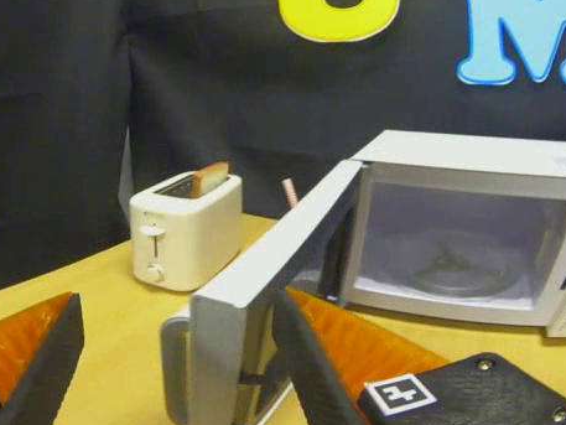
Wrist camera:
Operator: Does the slice near [211, 176] fall at a range of less than 10 inches from the camera? Answer yes or no.
Robot: no
Operator: The slice near [211, 176] to pixel [523, 124], how far? I need it in inches.
Robot: 22.9
Operator: What's nearer the camera in this picture, pixel [523, 124] or pixel [177, 154]?
Robot: pixel [523, 124]
Operator: distance camera pixel [247, 107]
I need it in inches.
Robot: 35.7
Operator: Report the depth value at pixel [94, 169]. I need it in inches.
Robot: 38.1
Operator: Is it more than 40 inches from the camera to pixel [455, 22]? Answer yes or no.
Robot: no
